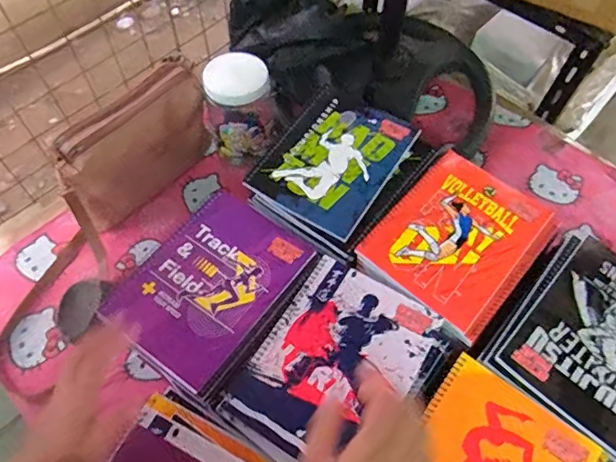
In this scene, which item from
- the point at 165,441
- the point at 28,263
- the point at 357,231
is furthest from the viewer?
the point at 28,263

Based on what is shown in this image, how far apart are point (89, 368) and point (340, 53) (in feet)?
2.03

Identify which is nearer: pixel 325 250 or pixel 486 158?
pixel 325 250

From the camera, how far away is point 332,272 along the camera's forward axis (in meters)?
0.55

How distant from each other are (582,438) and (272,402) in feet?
0.96

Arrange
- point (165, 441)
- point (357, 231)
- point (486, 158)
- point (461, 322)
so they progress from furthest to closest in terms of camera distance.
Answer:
1. point (486, 158)
2. point (357, 231)
3. point (461, 322)
4. point (165, 441)

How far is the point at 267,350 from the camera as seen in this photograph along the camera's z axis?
1.666 feet

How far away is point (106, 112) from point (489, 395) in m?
0.59

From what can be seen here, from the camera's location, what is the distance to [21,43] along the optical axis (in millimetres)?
644

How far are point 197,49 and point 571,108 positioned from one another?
2.265 ft

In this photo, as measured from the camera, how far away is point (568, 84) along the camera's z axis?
82.9 cm

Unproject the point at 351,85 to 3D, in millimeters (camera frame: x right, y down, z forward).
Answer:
(70, -236, 806)

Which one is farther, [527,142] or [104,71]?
[527,142]

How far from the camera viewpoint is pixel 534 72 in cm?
98.1

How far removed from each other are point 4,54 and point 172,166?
262 millimetres

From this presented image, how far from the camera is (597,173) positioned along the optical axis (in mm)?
814

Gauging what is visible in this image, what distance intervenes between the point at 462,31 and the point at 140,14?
66.5cm

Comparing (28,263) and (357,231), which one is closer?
(357,231)

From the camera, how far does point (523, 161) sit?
83.7 cm

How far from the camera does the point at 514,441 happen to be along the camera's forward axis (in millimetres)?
467

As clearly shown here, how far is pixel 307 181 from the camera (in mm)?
615

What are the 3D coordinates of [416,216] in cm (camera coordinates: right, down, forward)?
(12.8, -1.7, 58.7)

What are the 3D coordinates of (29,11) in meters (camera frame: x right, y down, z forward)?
(-0.351, -0.276, 0.626)
